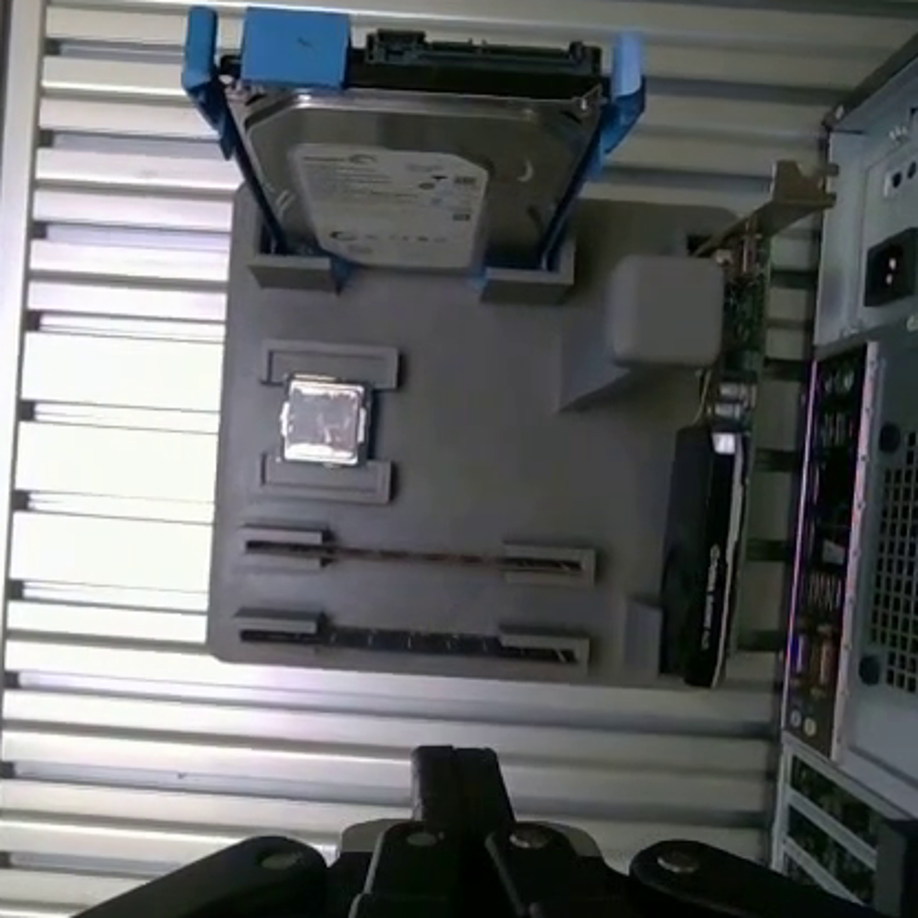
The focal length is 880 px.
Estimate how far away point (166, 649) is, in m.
0.379
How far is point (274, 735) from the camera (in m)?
0.379
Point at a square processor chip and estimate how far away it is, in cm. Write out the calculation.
Location: (327, 409)
Edge pixels: (280, 416), (368, 426)
Span in the image = sqrt((368 - 280)^2 + (426 - 416)^2) = 89 px
Physical span: about 3.6 cm
Depth = focal length * physical span / span in the image = 880 * 3.6 / 89 = 35.6 cm
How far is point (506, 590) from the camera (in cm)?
37.0
